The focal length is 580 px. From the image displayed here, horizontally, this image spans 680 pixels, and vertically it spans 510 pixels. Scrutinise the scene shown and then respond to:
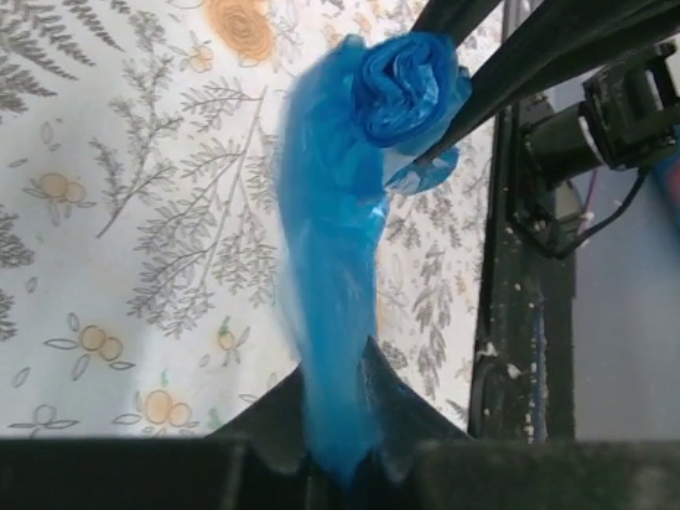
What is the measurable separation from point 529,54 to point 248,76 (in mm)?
228

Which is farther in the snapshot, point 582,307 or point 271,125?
point 582,307

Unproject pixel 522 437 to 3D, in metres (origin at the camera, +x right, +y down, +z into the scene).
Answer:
(0.131, 0.131, 0.404)

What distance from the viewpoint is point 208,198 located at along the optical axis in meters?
0.27

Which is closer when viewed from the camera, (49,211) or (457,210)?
(49,211)

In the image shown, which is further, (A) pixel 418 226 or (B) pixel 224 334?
(A) pixel 418 226

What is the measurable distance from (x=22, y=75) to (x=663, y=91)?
16.90 inches

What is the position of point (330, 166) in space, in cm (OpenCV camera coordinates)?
(-0.2, -1.5, 9.7)

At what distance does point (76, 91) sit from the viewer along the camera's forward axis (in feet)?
0.80

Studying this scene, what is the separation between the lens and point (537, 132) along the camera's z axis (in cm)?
52.7

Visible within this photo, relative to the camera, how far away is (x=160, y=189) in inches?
10.08

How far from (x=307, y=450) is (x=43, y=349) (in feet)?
0.54

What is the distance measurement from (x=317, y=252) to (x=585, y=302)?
514 millimetres

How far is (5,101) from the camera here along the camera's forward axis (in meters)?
0.22

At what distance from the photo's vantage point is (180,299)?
24.7 centimetres

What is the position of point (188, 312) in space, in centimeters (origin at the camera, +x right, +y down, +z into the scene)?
(-6.5, 2.5, 24.8)

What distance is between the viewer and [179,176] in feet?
0.87

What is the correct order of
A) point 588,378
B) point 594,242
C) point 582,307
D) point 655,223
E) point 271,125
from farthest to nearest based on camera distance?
point 655,223 → point 594,242 → point 582,307 → point 588,378 → point 271,125

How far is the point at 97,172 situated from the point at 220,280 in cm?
6.9

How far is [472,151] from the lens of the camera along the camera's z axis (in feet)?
1.55

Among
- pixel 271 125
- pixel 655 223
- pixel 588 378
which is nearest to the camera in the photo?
pixel 271 125

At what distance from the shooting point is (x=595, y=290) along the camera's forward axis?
22.59 inches

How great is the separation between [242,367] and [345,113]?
18.0 cm
